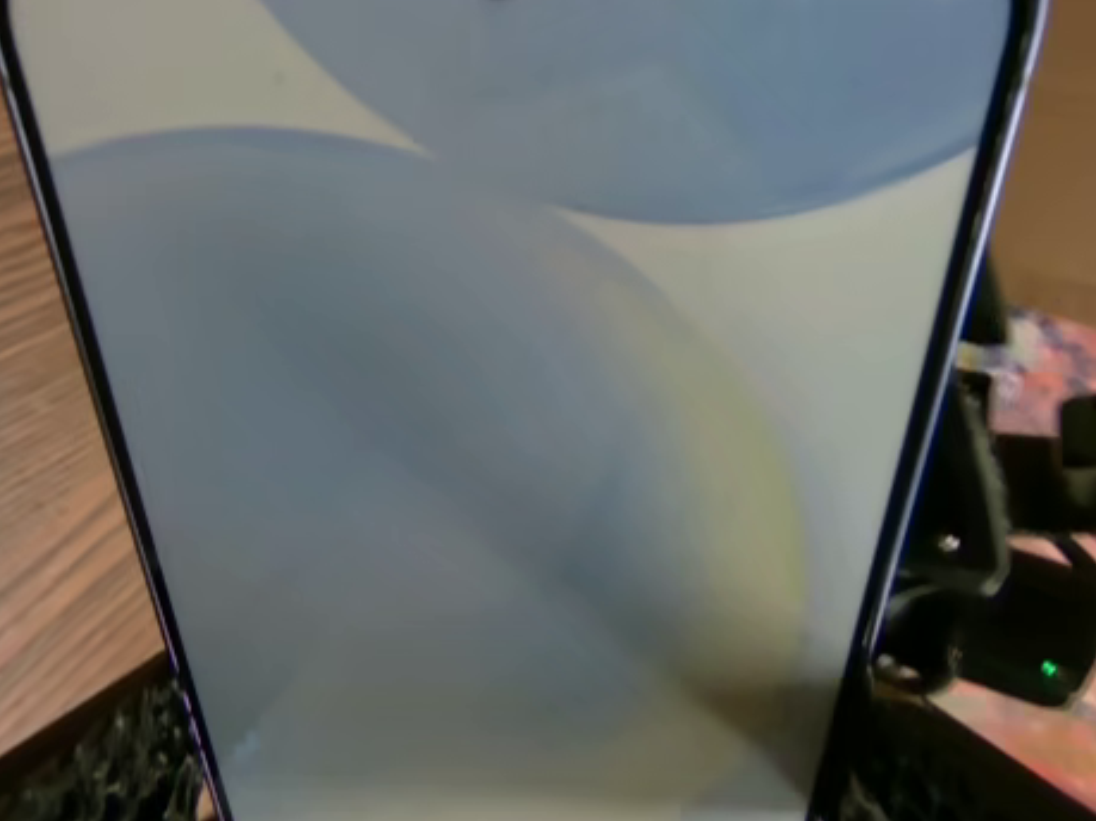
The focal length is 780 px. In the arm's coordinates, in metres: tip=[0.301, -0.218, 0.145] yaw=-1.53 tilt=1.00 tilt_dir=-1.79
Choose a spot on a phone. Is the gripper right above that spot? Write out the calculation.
Phone: pixel (519, 251)
Where the gripper would land: (521, 696)
Gap right in the image ≈ 0.003 m
Gap up in the image ≈ 0.057 m
Image right, in the arm's axes = (cos(yaw), sin(yaw)) = (cos(-1.53), sin(-1.53)) = (0.041, -0.999)
Image up, in the arm's axes = (-sin(yaw), cos(yaw)) = (0.999, 0.041)
Move = gap right × image right + gap up × image up = 0.003 × (0.041, -0.999) + 0.057 × (0.999, 0.041) = (0.057, -0.001) m
New position = tip + move = (0.301, -0.218) + (0.057, -0.001) = (0.358, -0.219) m
Length of the move = √(0.057² + (-0.001)²) = 0.057 m
Lined up (within 0.02 m)? 0.057 ≥ 0.02, so no
